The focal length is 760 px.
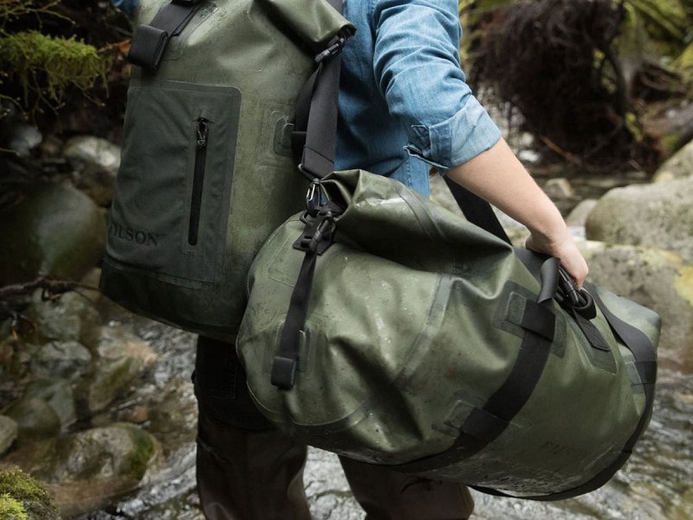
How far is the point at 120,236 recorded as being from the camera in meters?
1.80

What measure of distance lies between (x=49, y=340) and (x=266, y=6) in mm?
3114

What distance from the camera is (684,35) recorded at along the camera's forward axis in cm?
1315

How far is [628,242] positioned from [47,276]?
475cm

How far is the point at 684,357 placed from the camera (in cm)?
459

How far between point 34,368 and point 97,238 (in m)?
1.09

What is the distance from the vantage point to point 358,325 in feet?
4.64

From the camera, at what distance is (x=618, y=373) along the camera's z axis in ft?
5.29

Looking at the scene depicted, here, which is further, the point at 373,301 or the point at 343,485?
the point at 343,485

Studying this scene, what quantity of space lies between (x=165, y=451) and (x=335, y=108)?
2.33 meters

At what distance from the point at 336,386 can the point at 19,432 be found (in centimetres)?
245

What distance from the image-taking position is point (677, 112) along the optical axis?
32.4ft

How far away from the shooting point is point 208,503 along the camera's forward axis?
2.21 m

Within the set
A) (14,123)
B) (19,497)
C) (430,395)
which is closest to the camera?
(430,395)

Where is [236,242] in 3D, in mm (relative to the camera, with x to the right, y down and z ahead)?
(-239, -38, 1644)

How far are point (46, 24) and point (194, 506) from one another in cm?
258

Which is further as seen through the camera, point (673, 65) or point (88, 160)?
point (673, 65)

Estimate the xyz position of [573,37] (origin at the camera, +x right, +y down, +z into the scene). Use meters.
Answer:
(2.70, -2.64, 9.15)

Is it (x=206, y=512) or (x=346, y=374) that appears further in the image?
(x=206, y=512)

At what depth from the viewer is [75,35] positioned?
3.88 meters

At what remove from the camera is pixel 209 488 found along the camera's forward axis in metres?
2.21

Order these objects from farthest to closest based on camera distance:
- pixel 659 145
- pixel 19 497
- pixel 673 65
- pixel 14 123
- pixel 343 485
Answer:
1. pixel 673 65
2. pixel 659 145
3. pixel 14 123
4. pixel 343 485
5. pixel 19 497

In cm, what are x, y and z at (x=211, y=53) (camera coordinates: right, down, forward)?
(-29, -44, 163)
